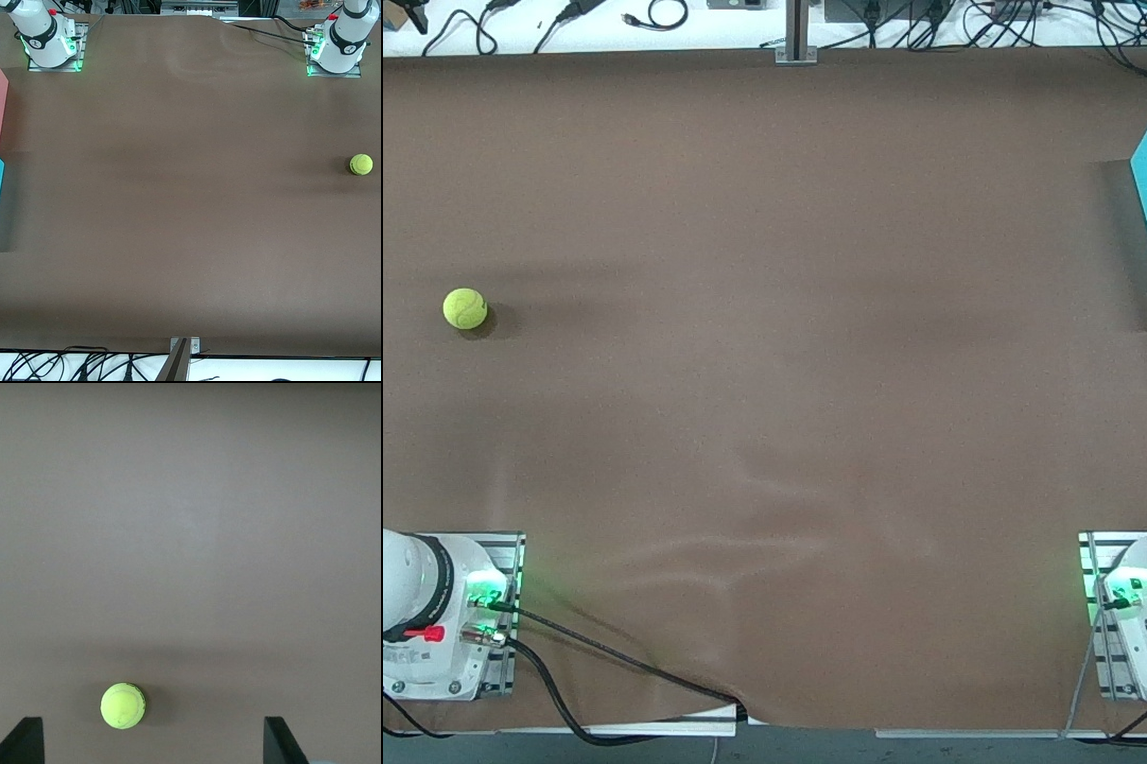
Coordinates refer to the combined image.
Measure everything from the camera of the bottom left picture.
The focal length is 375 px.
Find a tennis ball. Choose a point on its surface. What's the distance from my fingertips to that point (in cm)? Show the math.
Where the fingertips would meet: pixel (155, 724), depth ~ 16.4 cm
Tennis ball: pixel (125, 706), depth ~ 54.7 cm
Forward = object depth - fingertip depth = 54.7 - 16.4 = 38.3 cm
Right of the fingertips ~ -6.8 cm
Down from the fingertips ~ 11.9 cm
Total distance = sqrt(forward**2 + right**2 + down**2) = sqrt(38.3**2 + (-6.8)**2 + 11.9**2) = 40.7 cm
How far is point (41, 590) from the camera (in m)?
0.591
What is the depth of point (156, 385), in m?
0.579
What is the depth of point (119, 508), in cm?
58.5
